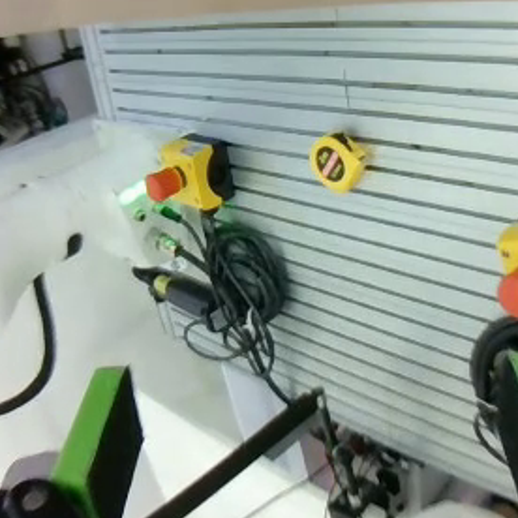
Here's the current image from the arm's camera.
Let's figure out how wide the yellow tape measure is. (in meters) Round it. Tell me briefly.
Maybe 0.06 m.

